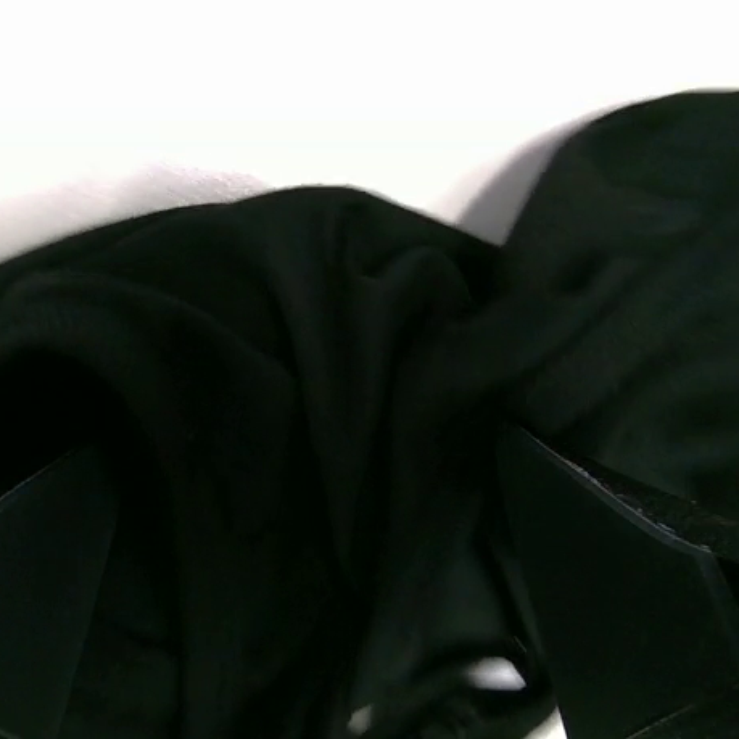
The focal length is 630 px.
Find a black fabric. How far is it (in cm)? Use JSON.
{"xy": [293, 367], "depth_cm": 13.1}
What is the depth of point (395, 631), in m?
0.143
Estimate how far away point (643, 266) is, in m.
0.141
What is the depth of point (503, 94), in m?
0.155
